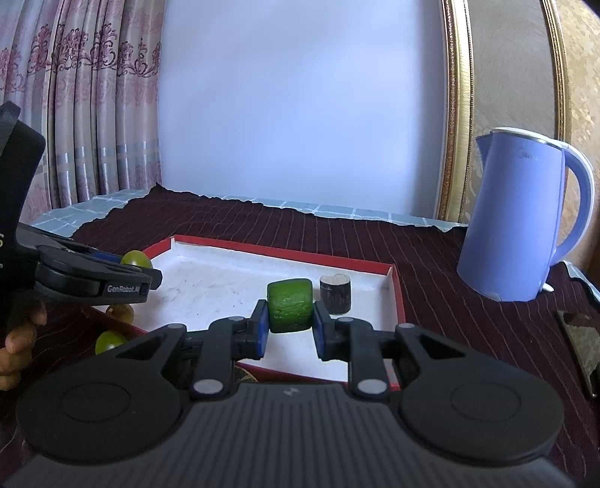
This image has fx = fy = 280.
Prompt: Give me the range from the camera to point (186,340).
A. 0.083 m
B. 0.117 m
Response: A

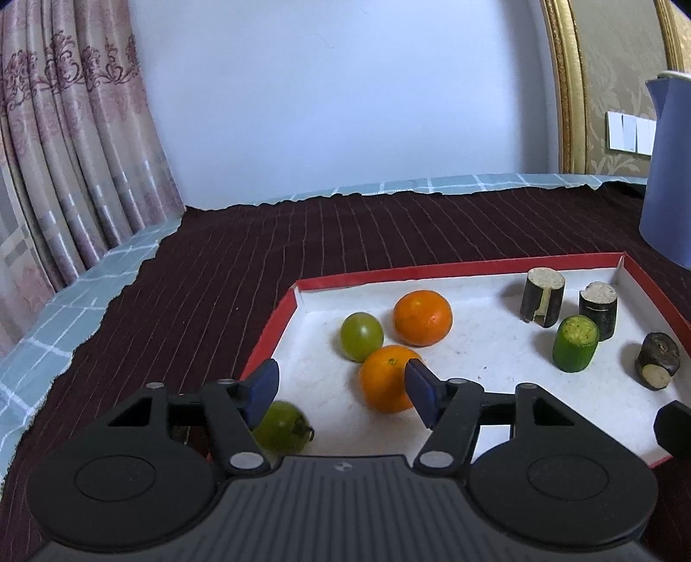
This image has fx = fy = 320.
Prompt: Give me the range from the camera to point (180,60).
A. 0.434 m
B. 1.268 m
C. 0.742 m
Response: C

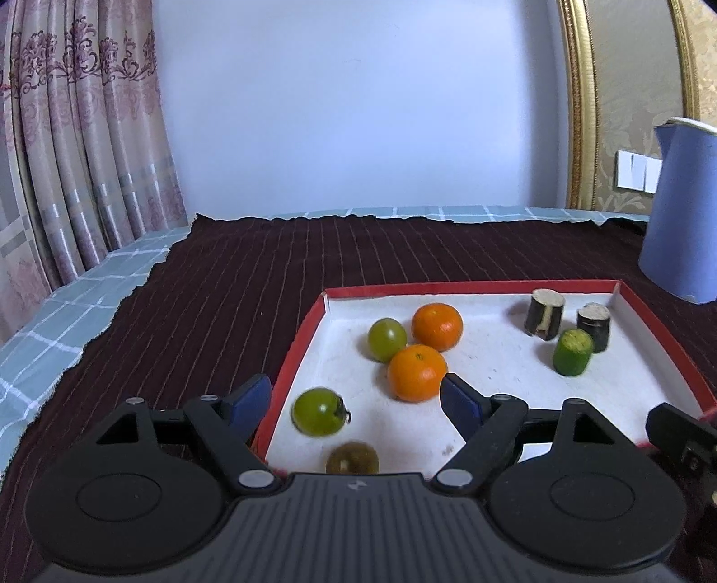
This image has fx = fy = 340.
Prompt: Give me the range from the camera to point (94,259).
A. 0.694 m
B. 0.369 m
Response: A

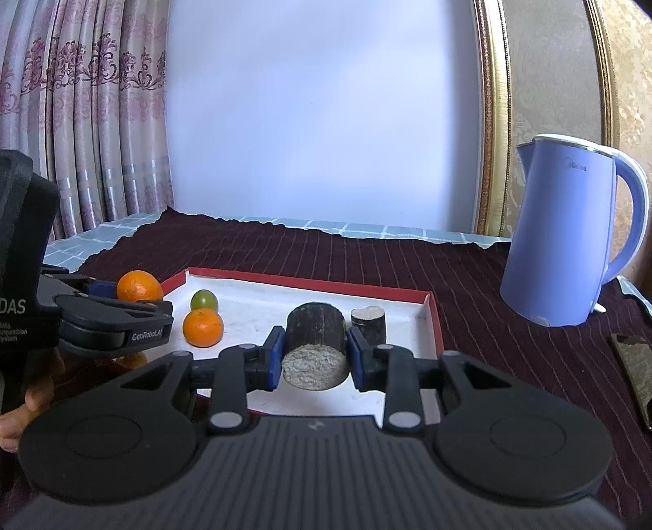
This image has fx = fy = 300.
Prompt: Give me the range from the camera to point (245,98).
A. 0.945 m
B. 1.479 m
Response: A

